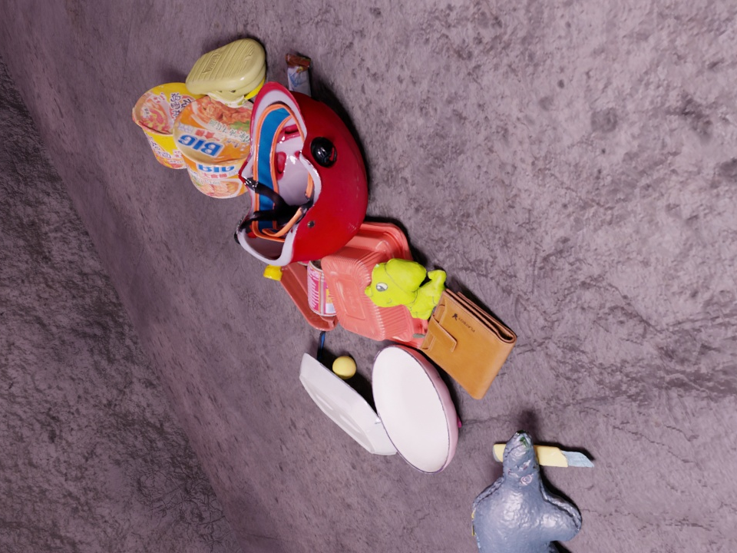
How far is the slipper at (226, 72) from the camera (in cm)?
111.2
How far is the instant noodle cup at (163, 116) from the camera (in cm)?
133.4
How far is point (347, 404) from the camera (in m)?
1.229
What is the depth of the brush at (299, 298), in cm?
118.9
